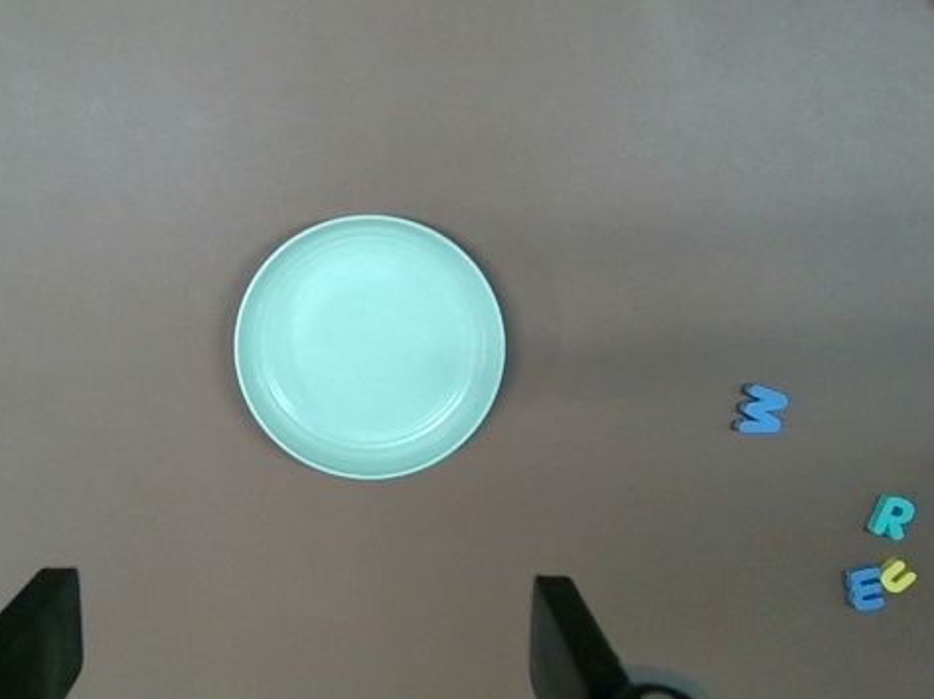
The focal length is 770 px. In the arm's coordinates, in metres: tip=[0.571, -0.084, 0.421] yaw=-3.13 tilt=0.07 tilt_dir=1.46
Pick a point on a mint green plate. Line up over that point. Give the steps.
Mint green plate: at (370, 326)
Where the gripper would land: (347, 319)
Gap right in the image: about 0.017 m
Gap up in the image: about -0.006 m
Image right, in the arm's axes = (cos(yaw), sin(yaw)) = (cos(-3.13), sin(-3.13)) = (-1.000, -0.012)
Image up, in the arm's axes = (-sin(yaw), cos(yaw)) = (0.012, -1.000)
Move = gap right * image right + gap up * image up = 0.017 * (-1.000, -0.012) + (-0.006) * (0.012, -1.000) = (-0.017, 0.006) m
Target = tip + move = (0.571, -0.084) + (-0.017, 0.006) = (0.554, -0.078) m
Distance to move = sqrt((-0.017)^2 + 0.006^2) = 0.018 m
Lined up already (within 0.02 m)? 0.018 < 0.02, so yes
